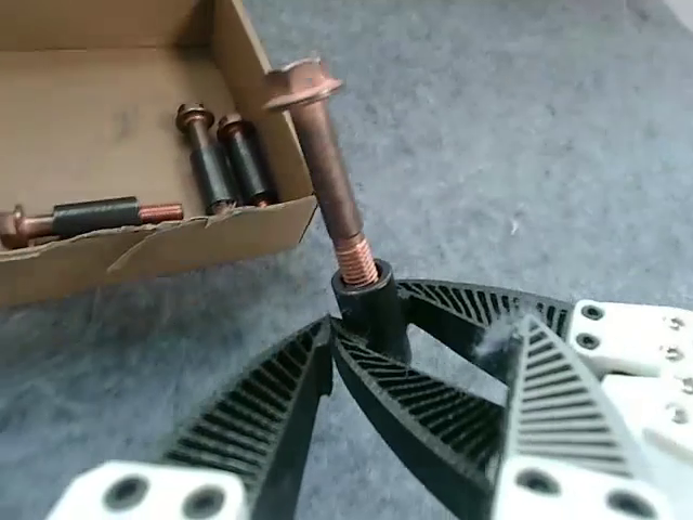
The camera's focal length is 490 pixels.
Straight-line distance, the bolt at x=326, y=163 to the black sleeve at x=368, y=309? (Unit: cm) 4.4
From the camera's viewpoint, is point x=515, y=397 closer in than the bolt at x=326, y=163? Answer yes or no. yes
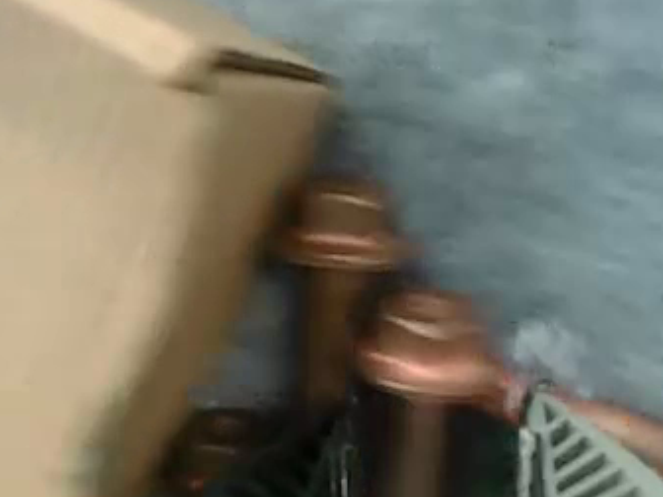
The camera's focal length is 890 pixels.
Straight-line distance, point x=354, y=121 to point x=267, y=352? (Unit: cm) 3.9
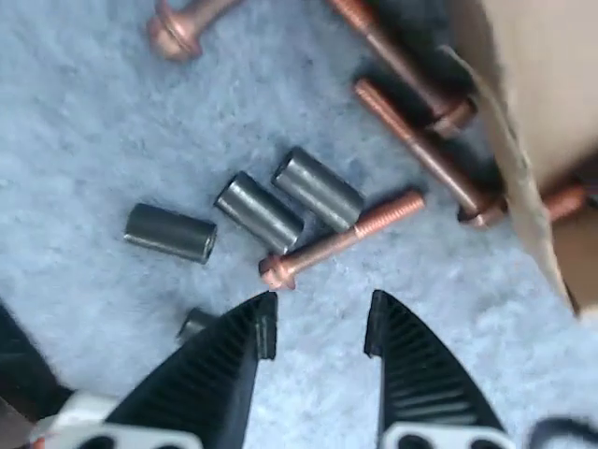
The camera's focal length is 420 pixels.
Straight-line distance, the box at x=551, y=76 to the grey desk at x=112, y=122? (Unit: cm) 16.3
